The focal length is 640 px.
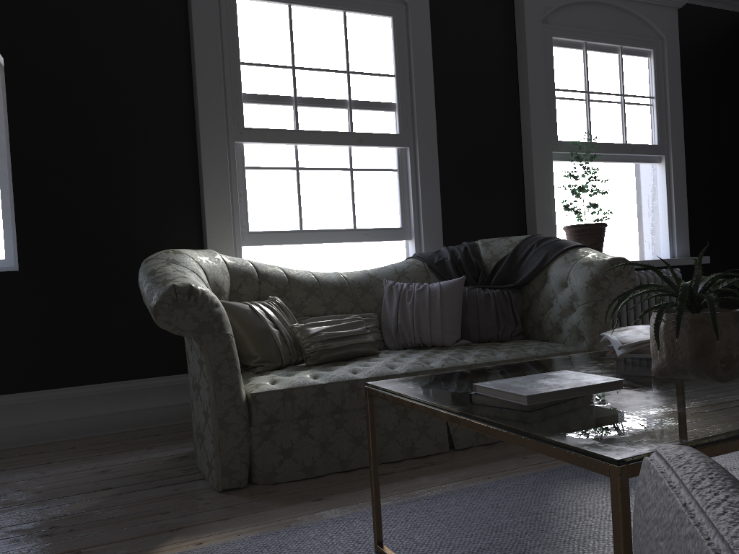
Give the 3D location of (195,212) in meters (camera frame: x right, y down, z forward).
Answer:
(-1.20, -0.53, 4.41)

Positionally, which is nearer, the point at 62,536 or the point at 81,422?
the point at 62,536

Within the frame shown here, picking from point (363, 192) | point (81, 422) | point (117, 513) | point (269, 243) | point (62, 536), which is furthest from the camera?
point (363, 192)

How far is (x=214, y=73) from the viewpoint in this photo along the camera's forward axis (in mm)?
4330

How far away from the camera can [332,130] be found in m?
4.74

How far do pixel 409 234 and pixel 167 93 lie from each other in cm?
203

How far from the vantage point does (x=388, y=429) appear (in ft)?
10.3

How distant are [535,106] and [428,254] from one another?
1909mm

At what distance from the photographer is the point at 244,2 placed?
4.47 metres

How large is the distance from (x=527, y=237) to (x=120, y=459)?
2.88 m

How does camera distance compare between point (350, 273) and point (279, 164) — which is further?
point (279, 164)

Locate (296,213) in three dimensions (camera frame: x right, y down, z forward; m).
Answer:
(-0.54, -0.56, 4.67)

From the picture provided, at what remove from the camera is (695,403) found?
4.99ft

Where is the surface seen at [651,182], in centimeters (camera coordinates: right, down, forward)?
(282, -108, 639)

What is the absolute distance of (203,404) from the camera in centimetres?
293

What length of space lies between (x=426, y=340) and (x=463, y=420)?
235cm

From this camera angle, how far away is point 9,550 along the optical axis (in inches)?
91.7

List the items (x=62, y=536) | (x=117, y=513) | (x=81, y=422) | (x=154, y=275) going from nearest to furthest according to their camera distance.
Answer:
(x=62, y=536)
(x=117, y=513)
(x=154, y=275)
(x=81, y=422)

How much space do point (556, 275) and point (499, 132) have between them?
75.8 inches

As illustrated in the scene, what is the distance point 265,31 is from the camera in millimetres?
4533

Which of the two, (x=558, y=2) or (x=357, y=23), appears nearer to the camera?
(x=357, y=23)

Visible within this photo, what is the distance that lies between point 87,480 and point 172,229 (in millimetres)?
1812

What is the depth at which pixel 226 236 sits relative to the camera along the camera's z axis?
14.3ft
